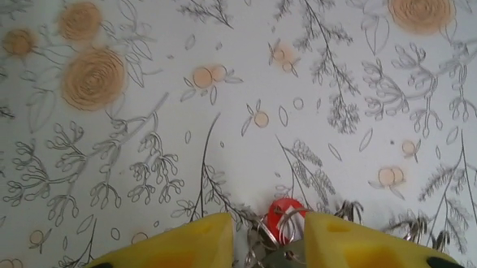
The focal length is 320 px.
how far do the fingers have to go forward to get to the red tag 5.3 centimeters
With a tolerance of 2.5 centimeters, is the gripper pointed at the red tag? no
